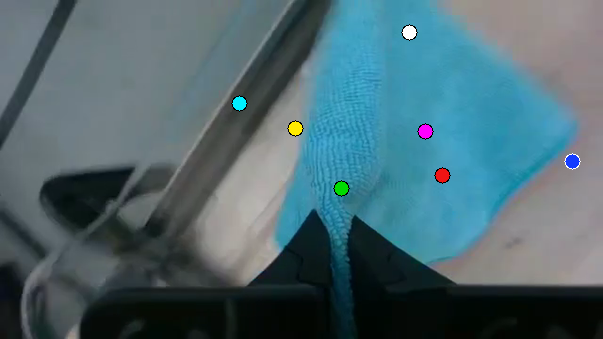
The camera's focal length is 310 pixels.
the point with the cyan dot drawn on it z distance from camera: 8 inches
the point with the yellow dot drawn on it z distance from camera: 8 inches
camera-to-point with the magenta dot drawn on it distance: 7 inches
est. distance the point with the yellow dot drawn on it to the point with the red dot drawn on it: 4 inches
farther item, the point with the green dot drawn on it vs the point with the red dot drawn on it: The point with the red dot drawn on it
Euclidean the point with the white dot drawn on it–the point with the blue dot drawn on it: 5 inches
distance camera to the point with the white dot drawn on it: 7 inches
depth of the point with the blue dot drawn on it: 7 inches
